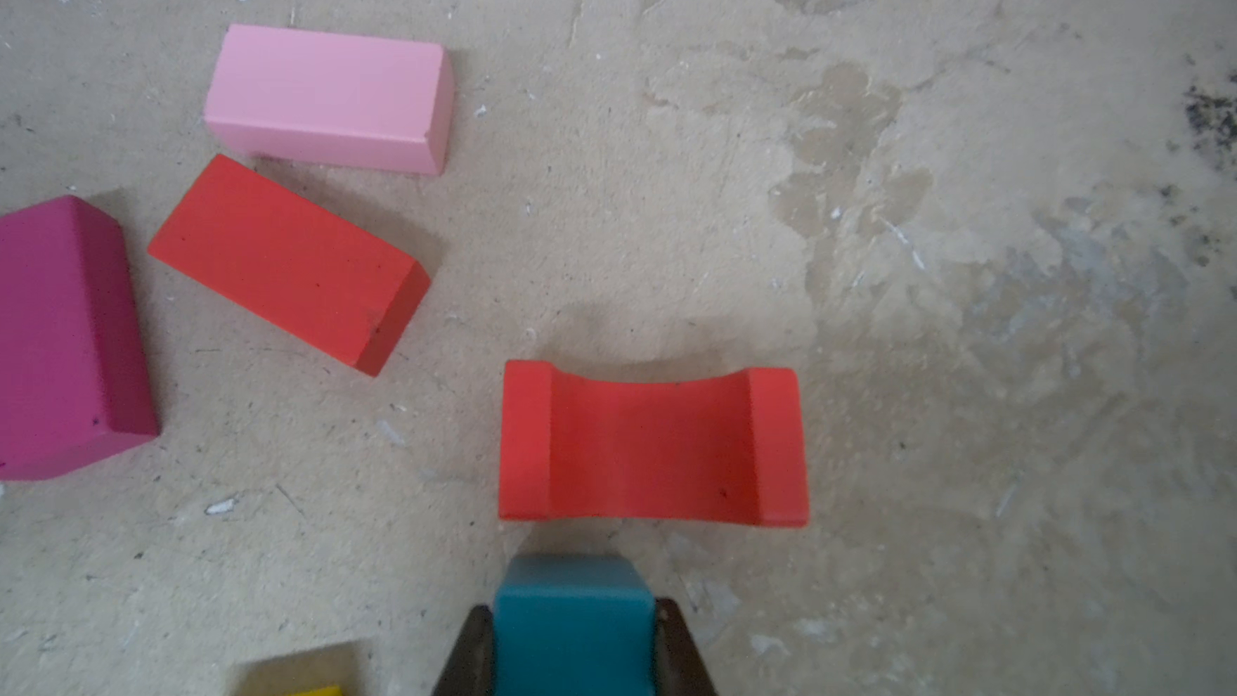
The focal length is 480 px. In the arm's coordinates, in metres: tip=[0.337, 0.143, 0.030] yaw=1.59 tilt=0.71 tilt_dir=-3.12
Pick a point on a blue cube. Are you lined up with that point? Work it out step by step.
Blue cube: pixel (573, 666)
Spot straight below the gripper: (555, 637)
Offset right in the image ≈ 0.003 m
Offset up in the image ≈ -0.002 m
Image right, in the arm's axes = (cos(yaw), sin(yaw)) = (cos(1.59), sin(1.59)) = (-0.019, 1.000)
Image up, in the arm's axes = (-sin(yaw), cos(yaw)) = (-1.000, -0.019)
Move = offset right × image right + offset up × image up = 0.003 × (-0.019, 1.000) + (-0.002) × (-1.000, -0.019) = (0.002, 0.003) m
New position = tip + move = (0.337, 0.143) + (0.002, 0.003) = (0.339, 0.146) m
Distance to move = √(0.002² + 0.003²) = 0.004 m
Lined up (within 0.02 m)? 0.004 < 0.02, so yes
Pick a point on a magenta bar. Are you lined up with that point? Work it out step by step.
Magenta bar: pixel (55, 334)
Spot straight below the gripper: (555, 637)
Offset right in the image ≈ -0.117 m
Offset up in the image ≈ 0.061 m
Image right, in the arm's axes = (cos(yaw), sin(yaw)) = (cos(1.59), sin(1.59)) = (-0.019, 1.000)
Image up, in the arm's axes = (-sin(yaw), cos(yaw)) = (-1.000, -0.019)
Move = offset right × image right + offset up × image up = -0.117 × (-0.019, 1.000) + 0.061 × (-1.000, -0.019) = (-0.059, -0.118) m
New position = tip + move = (0.337, 0.143) + (-0.059, -0.118) = (0.278, 0.025) m
Distance to move = √((-0.059)² + (-0.118)²) = 0.132 m
Lined up (within 0.02 m)? 0.132 ≥ 0.02, so no
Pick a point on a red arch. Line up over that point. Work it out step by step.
Red arch: pixel (651, 443)
Spot straight below the gripper: (555, 637)
Offset right in the image ≈ 0.021 m
Offset up in the image ≈ 0.036 m
Image right, in the arm's axes = (cos(yaw), sin(yaw)) = (cos(1.59), sin(1.59)) = (-0.019, 1.000)
Image up, in the arm's axes = (-sin(yaw), cos(yaw)) = (-1.000, -0.019)
Move = offset right × image right + offset up × image up = 0.021 × (-0.019, 1.000) + 0.036 × (-1.000, -0.019) = (-0.036, 0.020) m
New position = tip + move = (0.337, 0.143) + (-0.036, 0.020) = (0.301, 0.163) m
Distance to move = √((-0.036)² + 0.020²) = 0.041 m
Lined up to begin with (within 0.02 m)? 0.041 ≥ 0.02, so no
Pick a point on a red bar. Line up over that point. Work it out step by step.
Red bar: pixel (285, 260)
Spot straight below the gripper: (555, 637)
Offset right in the image ≈ -0.066 m
Offset up in the image ≈ 0.078 m
Image right, in the arm's axes = (cos(yaw), sin(yaw)) = (cos(1.59), sin(1.59)) = (-0.019, 1.000)
Image up, in the arm's axes = (-sin(yaw), cos(yaw)) = (-1.000, -0.019)
Move = offset right × image right + offset up × image up = -0.066 × (-0.019, 1.000) + 0.078 × (-1.000, -0.019) = (-0.077, -0.067) m
New position = tip + move = (0.337, 0.143) + (-0.077, -0.067) = (0.260, 0.076) m
Distance to move = √((-0.077)² + (-0.067)²) = 0.102 m
Lined up to begin with (within 0.02 m)? 0.102 ≥ 0.02, so no
